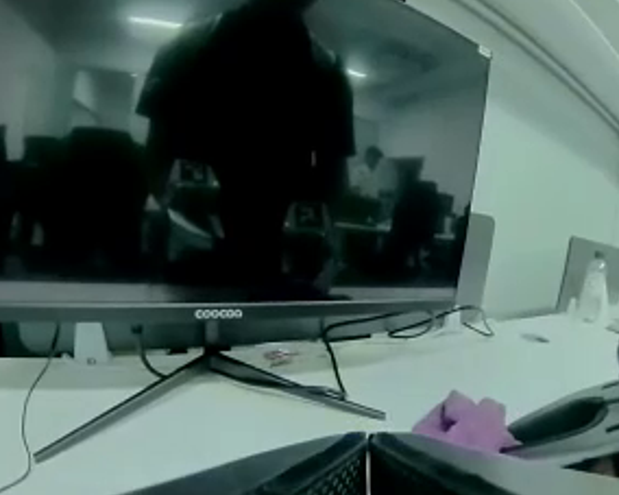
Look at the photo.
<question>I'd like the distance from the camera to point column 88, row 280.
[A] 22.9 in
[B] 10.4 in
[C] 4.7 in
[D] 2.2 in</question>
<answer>[B]</answer>
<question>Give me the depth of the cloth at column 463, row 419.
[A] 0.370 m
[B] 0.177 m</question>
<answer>[B]</answer>
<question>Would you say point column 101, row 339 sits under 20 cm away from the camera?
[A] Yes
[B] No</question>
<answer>[B]</answer>
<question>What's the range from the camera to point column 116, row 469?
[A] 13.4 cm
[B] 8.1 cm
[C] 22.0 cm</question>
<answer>[C]</answer>
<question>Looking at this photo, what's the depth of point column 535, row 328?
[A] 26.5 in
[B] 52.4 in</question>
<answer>[A]</answer>
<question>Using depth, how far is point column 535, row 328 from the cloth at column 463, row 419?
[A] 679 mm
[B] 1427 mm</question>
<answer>[A]</answer>
